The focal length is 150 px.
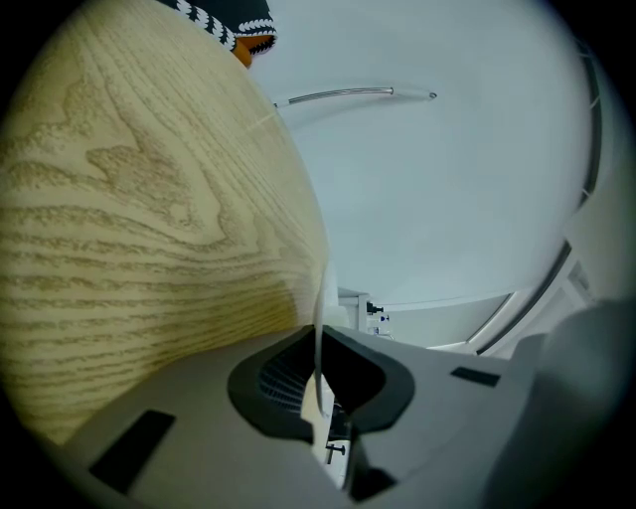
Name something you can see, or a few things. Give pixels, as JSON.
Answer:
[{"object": "tabletop", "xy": [130, 228]}]

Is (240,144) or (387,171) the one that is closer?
(240,144)

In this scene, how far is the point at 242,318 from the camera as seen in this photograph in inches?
3.22

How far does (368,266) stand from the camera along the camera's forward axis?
79.7 centimetres

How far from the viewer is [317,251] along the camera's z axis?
0.870 ft

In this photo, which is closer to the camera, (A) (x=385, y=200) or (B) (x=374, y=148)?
(B) (x=374, y=148)

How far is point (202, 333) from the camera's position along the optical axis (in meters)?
0.054

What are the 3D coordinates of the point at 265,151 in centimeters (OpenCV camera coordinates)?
(-5.0, -9.9, 12.3)

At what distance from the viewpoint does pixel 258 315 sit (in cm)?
9.7

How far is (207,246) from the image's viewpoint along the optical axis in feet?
0.211

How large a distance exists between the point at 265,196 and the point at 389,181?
1.832 ft

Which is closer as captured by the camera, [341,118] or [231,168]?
[231,168]

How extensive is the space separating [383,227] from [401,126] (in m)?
0.409

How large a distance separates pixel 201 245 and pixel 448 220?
2.709 feet

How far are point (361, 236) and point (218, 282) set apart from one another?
2.225 feet

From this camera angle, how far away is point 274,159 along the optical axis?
14.0 centimetres

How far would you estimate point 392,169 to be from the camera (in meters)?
0.486

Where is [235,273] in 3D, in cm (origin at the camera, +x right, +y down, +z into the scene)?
(-4.8, 1.2, 8.1)
